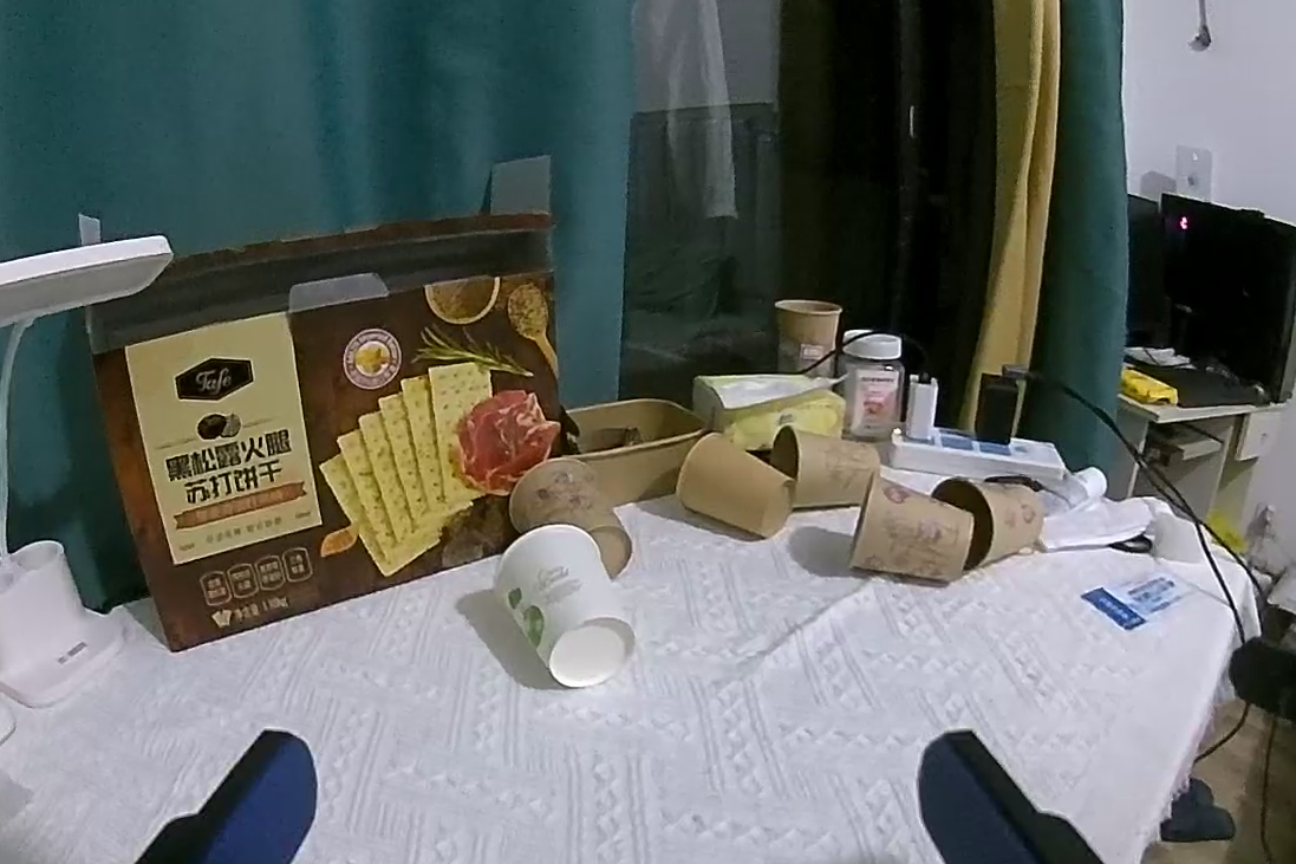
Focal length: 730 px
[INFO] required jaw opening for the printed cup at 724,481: 6 centimeters
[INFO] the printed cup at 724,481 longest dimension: 10 centimeters
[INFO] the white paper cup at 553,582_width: 6 centimeters
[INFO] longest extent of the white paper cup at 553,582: 10 centimeters
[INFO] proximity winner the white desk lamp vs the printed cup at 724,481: The white desk lamp
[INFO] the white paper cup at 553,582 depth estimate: 43 centimeters
